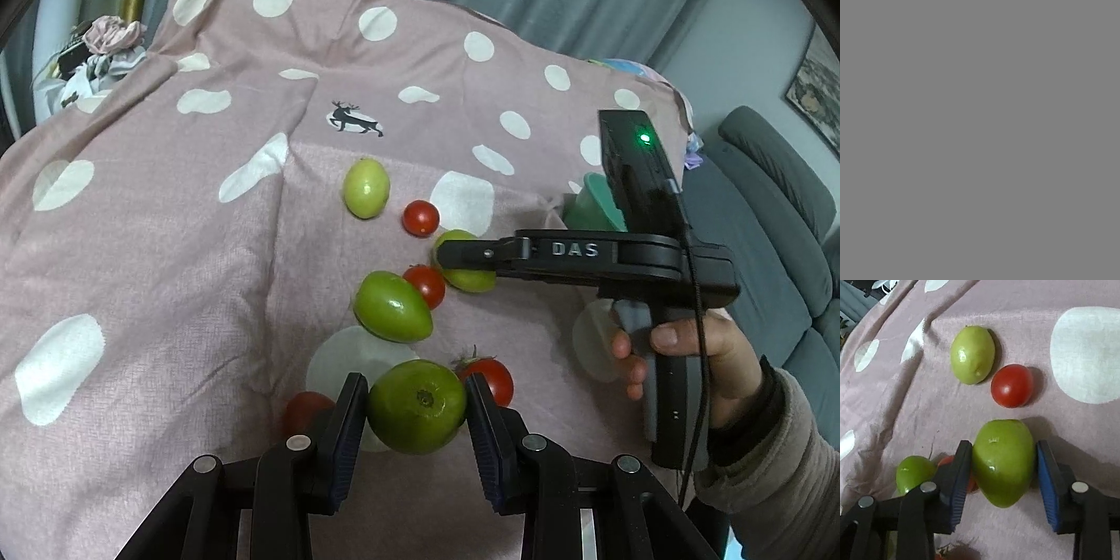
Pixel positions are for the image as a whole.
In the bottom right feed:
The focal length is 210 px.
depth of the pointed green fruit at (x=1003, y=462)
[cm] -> Approx. 10.0 cm.
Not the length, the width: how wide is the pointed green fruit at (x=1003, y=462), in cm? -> Approx. 3.3 cm.
